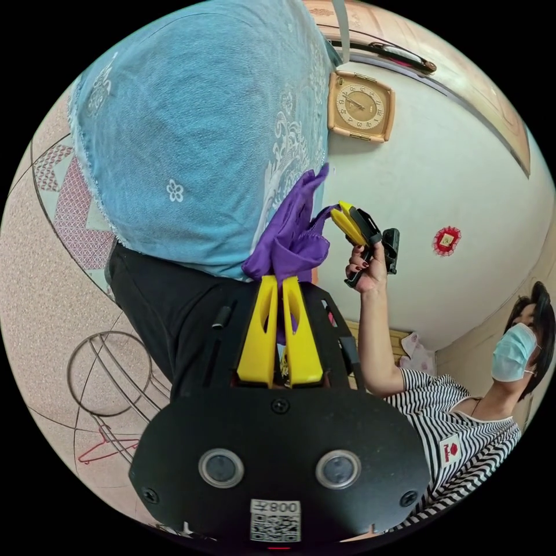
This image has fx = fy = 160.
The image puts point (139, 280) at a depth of 22.3 cm.
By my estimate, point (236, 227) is 17.3 cm from the camera.
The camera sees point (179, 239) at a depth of 17.7 cm.
